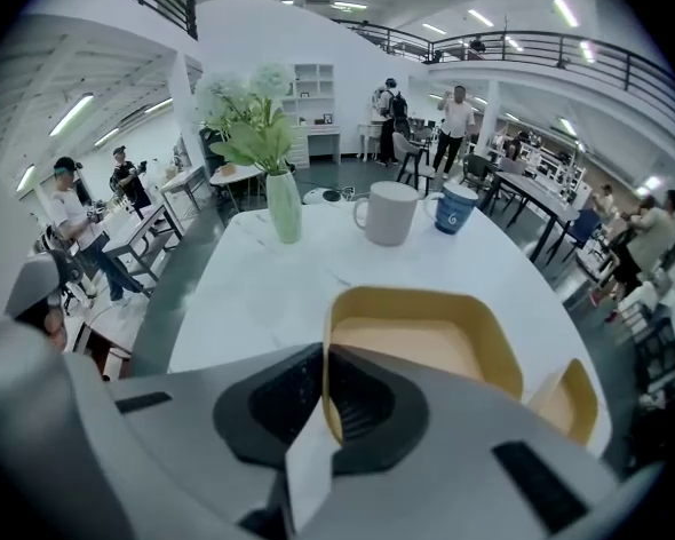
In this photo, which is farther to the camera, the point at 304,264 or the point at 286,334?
the point at 304,264

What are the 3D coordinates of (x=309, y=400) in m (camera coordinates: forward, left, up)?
(0.089, 0.016, -0.079)

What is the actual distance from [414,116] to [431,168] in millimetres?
3005

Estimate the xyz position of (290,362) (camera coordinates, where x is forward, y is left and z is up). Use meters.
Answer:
(0.082, 0.024, -0.048)

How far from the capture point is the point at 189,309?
0.704 feet

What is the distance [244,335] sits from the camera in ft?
0.650

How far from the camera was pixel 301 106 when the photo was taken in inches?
91.50

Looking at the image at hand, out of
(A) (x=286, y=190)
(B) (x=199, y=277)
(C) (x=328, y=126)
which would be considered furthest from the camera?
(C) (x=328, y=126)

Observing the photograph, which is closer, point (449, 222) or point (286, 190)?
point (286, 190)

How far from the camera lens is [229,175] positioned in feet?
2.957

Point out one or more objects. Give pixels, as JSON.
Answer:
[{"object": "yellow container", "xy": [425, 347]}]

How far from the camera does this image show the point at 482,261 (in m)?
0.288

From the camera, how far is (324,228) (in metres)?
0.348

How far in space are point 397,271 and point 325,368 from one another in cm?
20.8

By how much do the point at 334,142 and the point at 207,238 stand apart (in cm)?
290.0

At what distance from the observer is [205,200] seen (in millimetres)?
2219

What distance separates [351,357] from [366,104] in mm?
4157

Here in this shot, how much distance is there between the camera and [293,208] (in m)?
0.262
